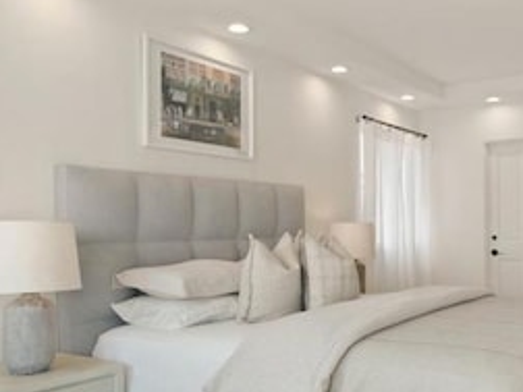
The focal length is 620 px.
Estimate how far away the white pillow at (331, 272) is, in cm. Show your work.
Edges: (310, 234), (310, 310)
True size ≈ 39.9 cm
Size in pixels = 310 - 234 = 76 px
Distance from the camera = focal length × true size / size in pixels = 620 × 39.9 / 76 = 325.5 cm
